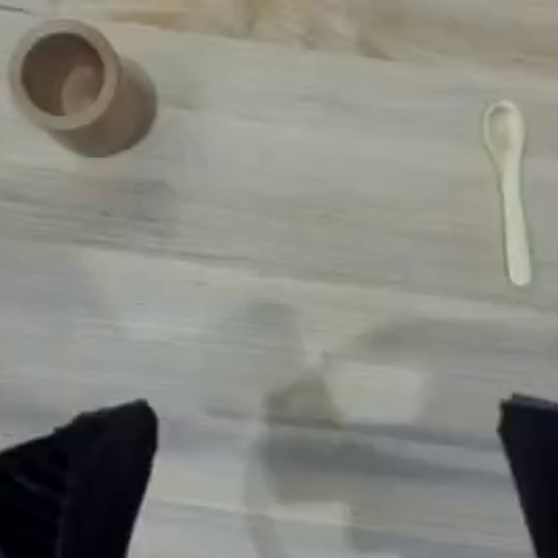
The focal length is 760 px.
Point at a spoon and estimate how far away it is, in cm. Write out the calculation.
Location: (509, 187)
Edge pixels: (502, 100), (510, 282)
Span in the image = sqrt((510 - 502)**2 + (282 - 100)**2) = 182 px
Physical span ~ 11.0 cm
Distance = focal length * physical span / span in the image = 760 * 11.0 / 182 = 45.9 cm
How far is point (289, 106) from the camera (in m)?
0.457
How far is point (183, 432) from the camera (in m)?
0.460
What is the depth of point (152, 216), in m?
0.457
